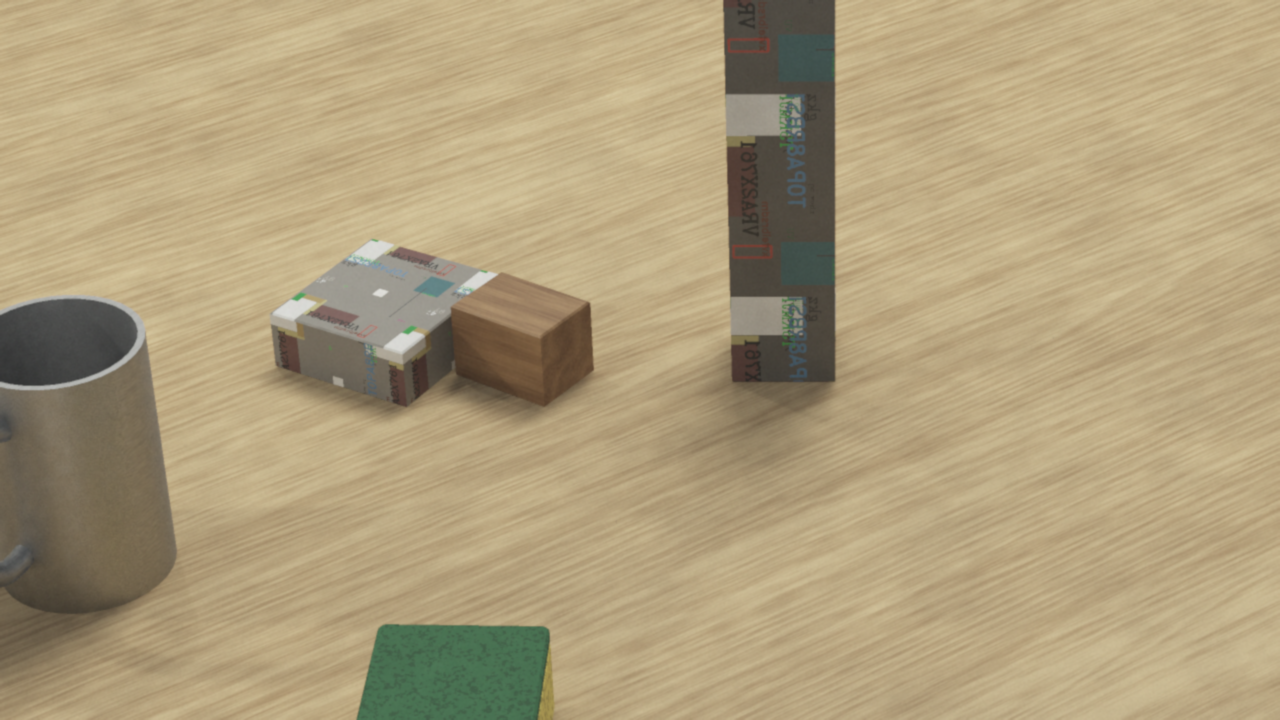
The estimated depth of the box at <376, 322> from the camera is 136 cm.
The estimated depth of the block at <522, 338> from the camera is 133 cm.
Pixel <721, 183> and the block at <522, 338> sit about 23 cm from each other.
Pixel <364, 490> has a depth from the camera of 129 cm.
Along the camera's viewing axis, pixel <710, 178> is 153 cm out.
Out of pixel <393, 283> and pixel <61, 424>, the one further from the camera is pixel <393, 283>.
Pixel <61, 424> and the box at <376, 322> are 22 cm apart.
Pixel <182, 274> sits 146 cm from the camera.
